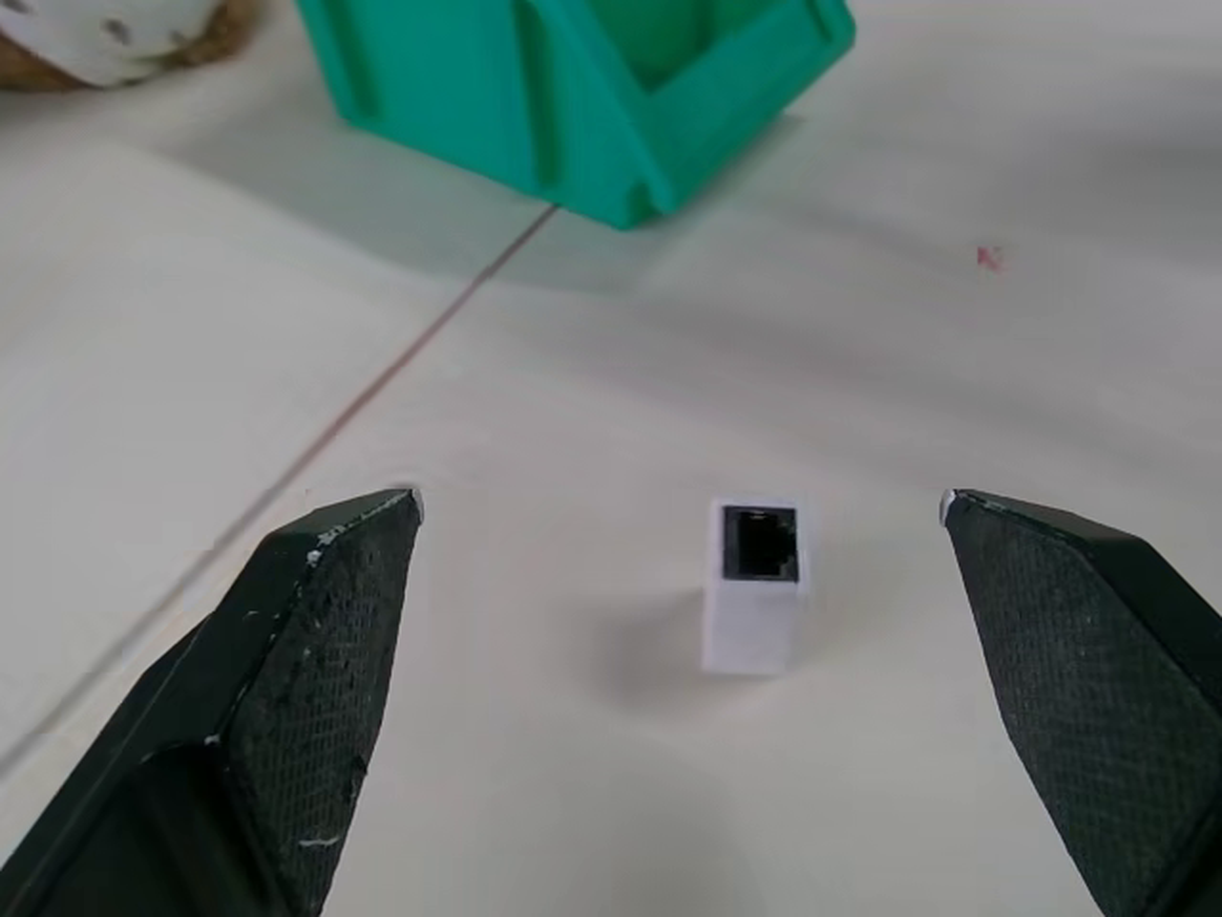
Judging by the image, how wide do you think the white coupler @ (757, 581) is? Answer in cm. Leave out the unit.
1.7

